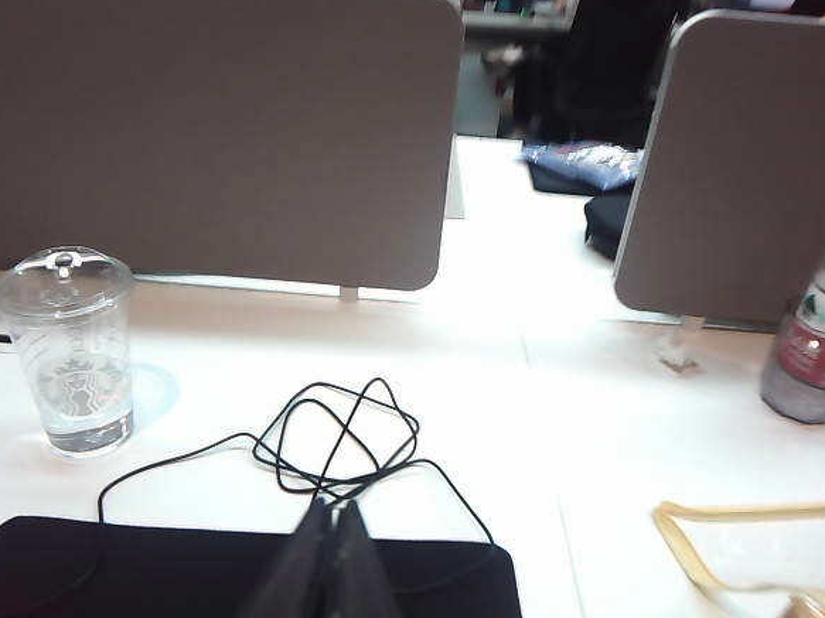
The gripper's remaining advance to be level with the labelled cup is 30.7 cm.
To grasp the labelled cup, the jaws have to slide left.
